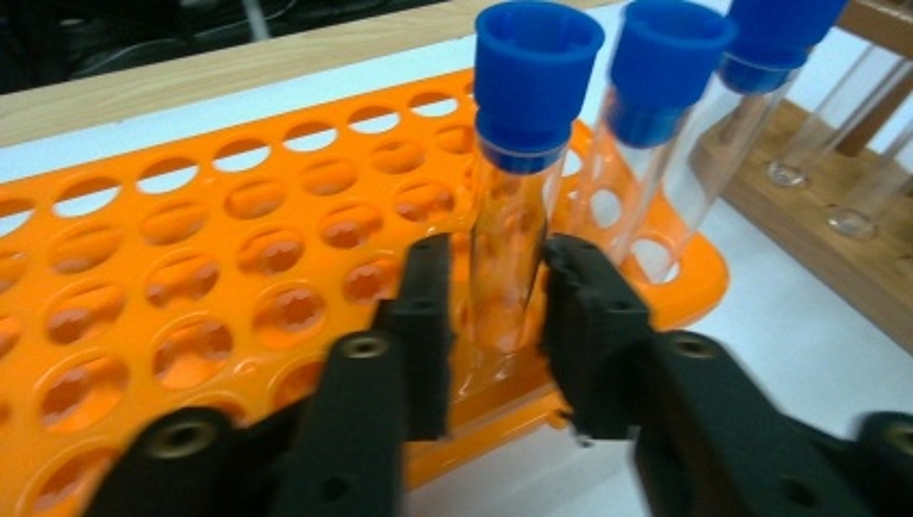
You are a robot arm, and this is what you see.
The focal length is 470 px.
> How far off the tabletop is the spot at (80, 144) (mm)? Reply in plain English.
The spot at (80, 144) is 15 millimetres above the tabletop.
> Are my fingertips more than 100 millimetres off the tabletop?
no
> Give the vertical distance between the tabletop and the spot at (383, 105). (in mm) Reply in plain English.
Measured up from the tabletop, the spot at (383, 105) is at 56 millimetres.
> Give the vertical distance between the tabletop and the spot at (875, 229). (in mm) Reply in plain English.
Relative to the tabletop, the height of the spot at (875, 229) is 17 millimetres.
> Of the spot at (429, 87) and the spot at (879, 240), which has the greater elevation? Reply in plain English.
Of the spot at (429, 87) and the spot at (879, 240), the spot at (429, 87) is higher.
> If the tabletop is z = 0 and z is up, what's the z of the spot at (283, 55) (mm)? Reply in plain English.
Relative to the tabletop, the height of the spot at (283, 55) is 0 millimetres.
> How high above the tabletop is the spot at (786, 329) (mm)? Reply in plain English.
Measured up from the tabletop, the spot at (786, 329) is at 0 millimetres.
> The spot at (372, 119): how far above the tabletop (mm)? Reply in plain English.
Measured up from the tabletop, the spot at (372, 119) is at 51 millimetres.
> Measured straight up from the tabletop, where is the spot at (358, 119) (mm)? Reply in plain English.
Measured up from the tabletop, the spot at (358, 119) is at 53 millimetres.
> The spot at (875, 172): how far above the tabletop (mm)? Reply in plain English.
The spot at (875, 172) is 19 millimetres above the tabletop.
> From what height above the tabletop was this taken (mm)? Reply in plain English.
The lens's height over the tabletop is 143 millimetres.
